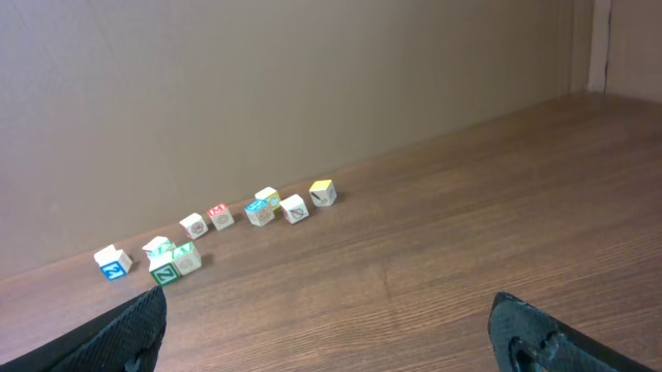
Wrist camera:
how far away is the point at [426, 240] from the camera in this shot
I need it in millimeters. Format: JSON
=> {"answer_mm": 388}
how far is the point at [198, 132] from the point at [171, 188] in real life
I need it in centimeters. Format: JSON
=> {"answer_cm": 12.4}
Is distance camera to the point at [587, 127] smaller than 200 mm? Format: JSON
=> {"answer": false}
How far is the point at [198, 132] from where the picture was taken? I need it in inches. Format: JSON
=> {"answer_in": 23.0}
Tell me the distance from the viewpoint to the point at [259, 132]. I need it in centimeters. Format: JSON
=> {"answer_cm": 59.5}
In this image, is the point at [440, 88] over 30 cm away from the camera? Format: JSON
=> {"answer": true}
